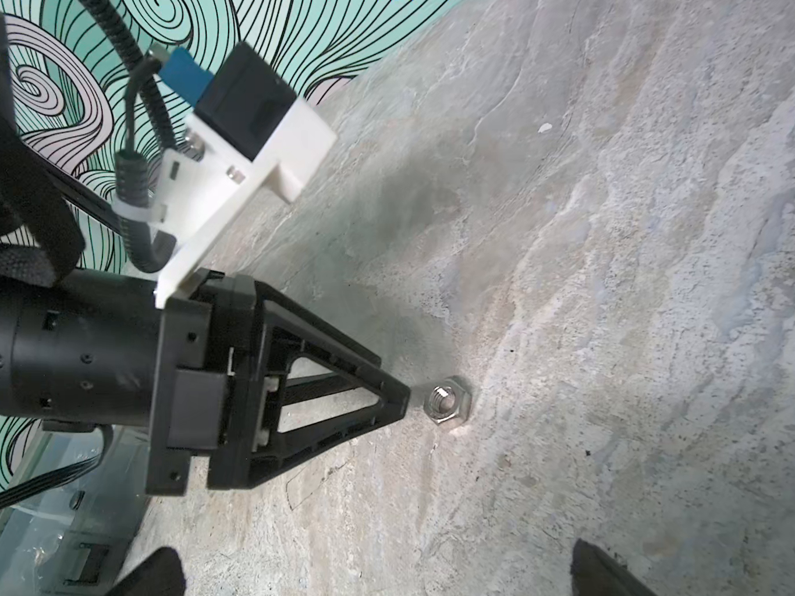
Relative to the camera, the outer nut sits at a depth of 20.2 cm.
